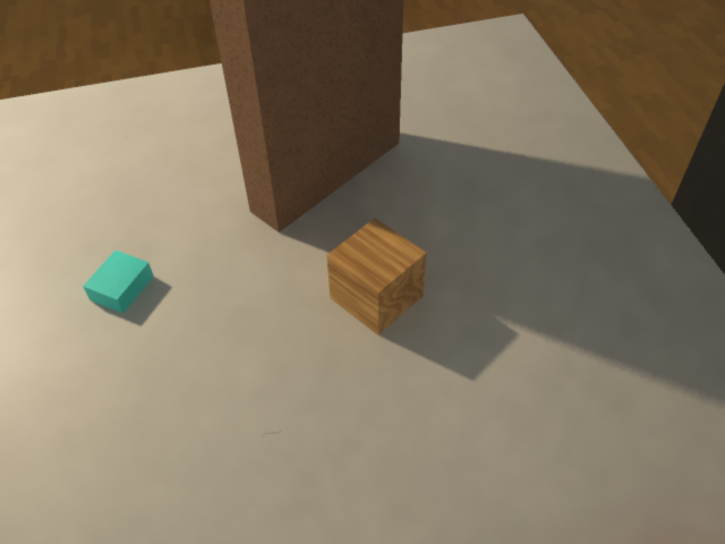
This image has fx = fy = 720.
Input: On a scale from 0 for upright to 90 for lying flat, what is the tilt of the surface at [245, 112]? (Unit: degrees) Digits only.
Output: 0
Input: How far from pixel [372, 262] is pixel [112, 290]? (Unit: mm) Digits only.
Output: 167
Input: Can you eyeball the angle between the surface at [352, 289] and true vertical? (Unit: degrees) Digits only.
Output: 0
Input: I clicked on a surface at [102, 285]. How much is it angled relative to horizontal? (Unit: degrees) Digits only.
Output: 0
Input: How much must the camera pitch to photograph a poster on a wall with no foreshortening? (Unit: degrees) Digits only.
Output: 50
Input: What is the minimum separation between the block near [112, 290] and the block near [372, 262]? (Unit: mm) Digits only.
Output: 121
